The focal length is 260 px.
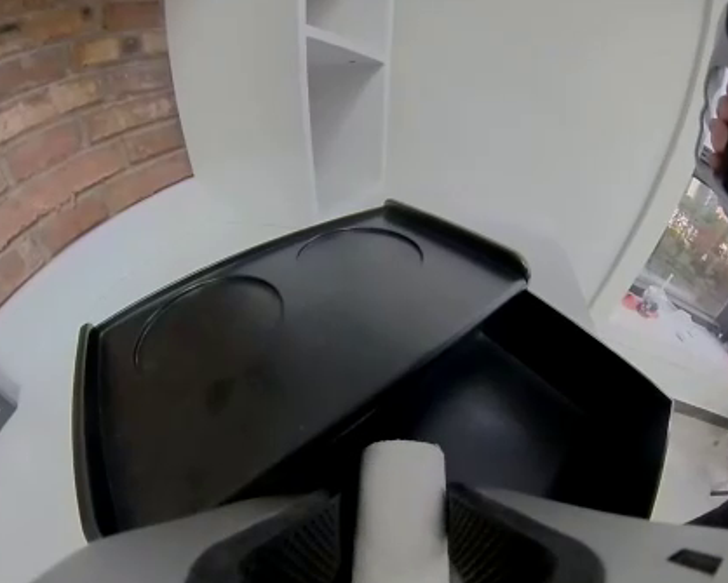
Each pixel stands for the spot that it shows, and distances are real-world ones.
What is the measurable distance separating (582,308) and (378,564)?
1.089 ft

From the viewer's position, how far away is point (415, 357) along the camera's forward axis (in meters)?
0.11

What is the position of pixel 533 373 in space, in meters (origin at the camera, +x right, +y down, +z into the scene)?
(0.126, 0.056, 0.164)

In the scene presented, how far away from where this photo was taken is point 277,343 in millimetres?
122

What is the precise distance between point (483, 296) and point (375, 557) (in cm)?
14.0

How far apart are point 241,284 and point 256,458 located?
0.11 metres

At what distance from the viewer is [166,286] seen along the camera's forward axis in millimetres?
153

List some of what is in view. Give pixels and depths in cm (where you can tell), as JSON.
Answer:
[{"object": "brick wall", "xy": [25, 134]}, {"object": "small white cylinder", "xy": [401, 521], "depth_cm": 7.2}, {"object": "box", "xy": [549, 427], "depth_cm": 13.2}]

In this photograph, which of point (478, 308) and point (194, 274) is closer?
point (478, 308)

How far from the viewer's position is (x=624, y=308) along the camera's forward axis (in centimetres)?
78.9

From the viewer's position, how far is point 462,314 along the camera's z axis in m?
0.13

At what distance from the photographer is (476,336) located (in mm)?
194

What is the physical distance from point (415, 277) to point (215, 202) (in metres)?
0.42

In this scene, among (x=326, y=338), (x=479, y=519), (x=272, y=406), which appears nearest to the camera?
(x=479, y=519)

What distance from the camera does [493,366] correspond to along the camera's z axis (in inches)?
6.77

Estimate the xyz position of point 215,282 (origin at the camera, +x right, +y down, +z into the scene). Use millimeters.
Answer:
(-94, -8, 161)

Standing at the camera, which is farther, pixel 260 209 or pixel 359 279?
pixel 260 209

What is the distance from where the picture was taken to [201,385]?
0.343 ft
